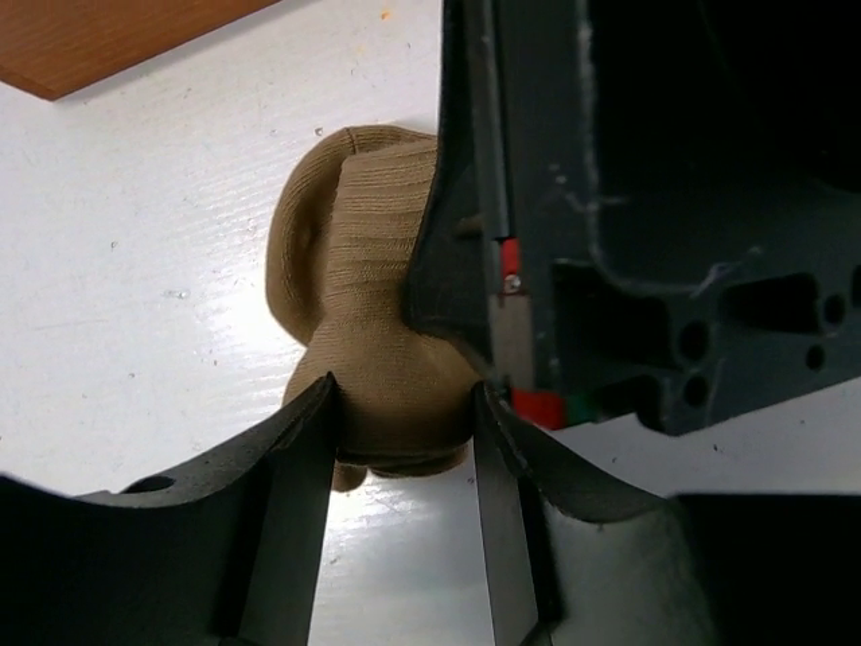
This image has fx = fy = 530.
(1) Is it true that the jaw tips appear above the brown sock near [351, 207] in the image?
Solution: no
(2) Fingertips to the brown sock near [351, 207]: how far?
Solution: 5.2cm
